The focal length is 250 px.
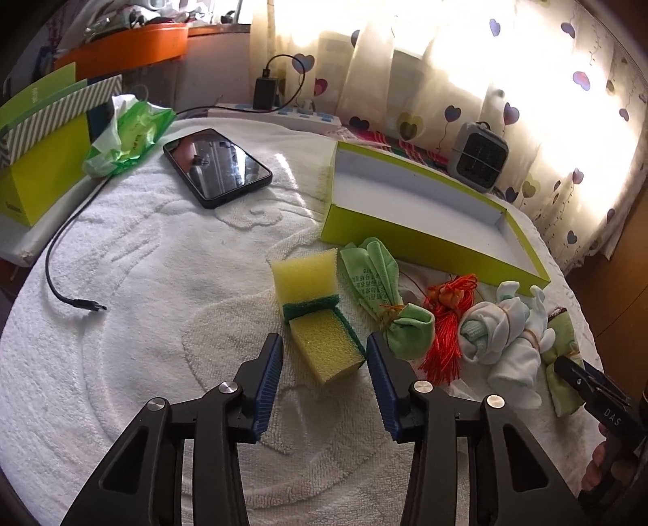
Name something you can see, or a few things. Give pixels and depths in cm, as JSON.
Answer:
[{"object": "yellow-and-green foam sponge", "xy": [324, 348], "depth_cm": 11.5}]

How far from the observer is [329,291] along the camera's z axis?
0.407 feet

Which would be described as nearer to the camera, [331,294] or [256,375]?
[256,375]

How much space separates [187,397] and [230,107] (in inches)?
19.17

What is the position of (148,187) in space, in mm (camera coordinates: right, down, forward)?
(-182, -92, 201)

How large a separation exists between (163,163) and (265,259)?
7.87 inches

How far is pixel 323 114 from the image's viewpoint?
430 mm

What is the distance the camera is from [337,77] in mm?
404

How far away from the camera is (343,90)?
16.27 inches

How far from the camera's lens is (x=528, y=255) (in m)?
0.25

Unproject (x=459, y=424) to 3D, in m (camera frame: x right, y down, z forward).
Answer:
(0.043, 0.048, 0.060)

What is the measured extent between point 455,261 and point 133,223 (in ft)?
0.93

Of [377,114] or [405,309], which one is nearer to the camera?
[405,309]

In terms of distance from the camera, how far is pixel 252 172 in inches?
8.80

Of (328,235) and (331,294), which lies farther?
(328,235)

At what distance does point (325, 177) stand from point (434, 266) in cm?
15.4

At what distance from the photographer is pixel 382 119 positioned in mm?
468

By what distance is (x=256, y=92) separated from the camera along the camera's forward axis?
0.35 m
